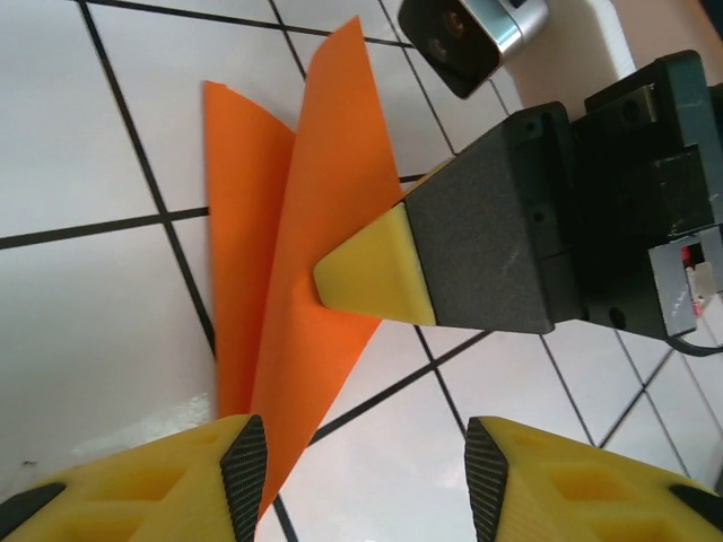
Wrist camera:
The distance from the camera to the orange paper plane at pixel <322, 227> is 149 mm.
The surface at <384, 289> appears at a camera distance of 127 mm.
From the look of it, the surface at <700, 457> is 361 mm from the camera.
Between the surface at <423, 189> and the orange paper plane at pixel <322, 227>, the distance is 42 mm.
The range from the camera to the surface at <455, 383> is 229 mm.
The surface at <663, 280> sits 107 mm from the camera.
